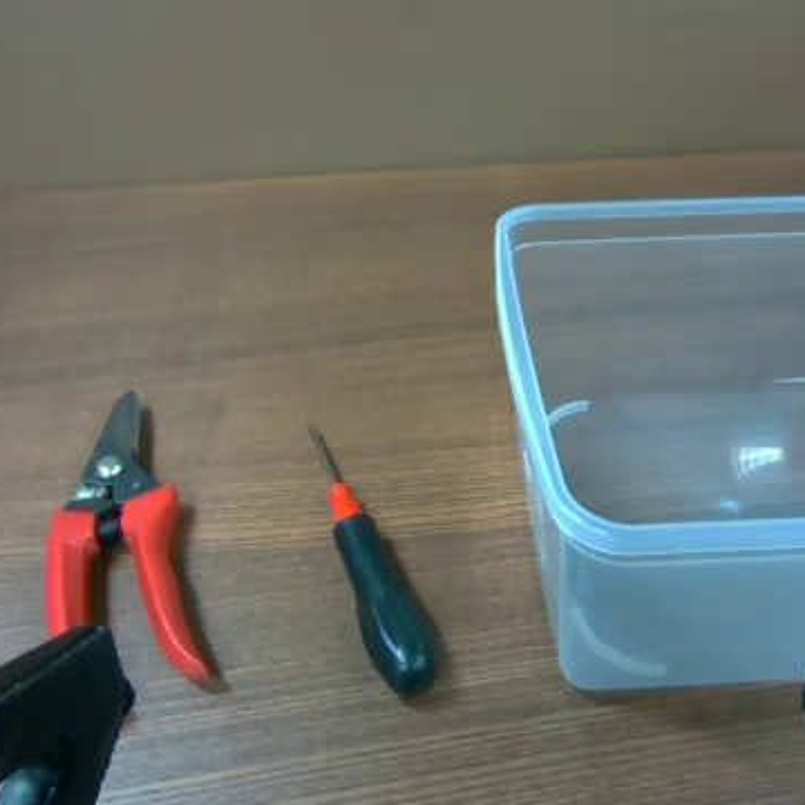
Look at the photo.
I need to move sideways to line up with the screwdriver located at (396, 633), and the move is 1.0 inches to the left.
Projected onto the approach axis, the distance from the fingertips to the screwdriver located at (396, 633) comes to 4.6 inches.
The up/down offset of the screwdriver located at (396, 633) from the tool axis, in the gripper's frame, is 4.2 inches down.
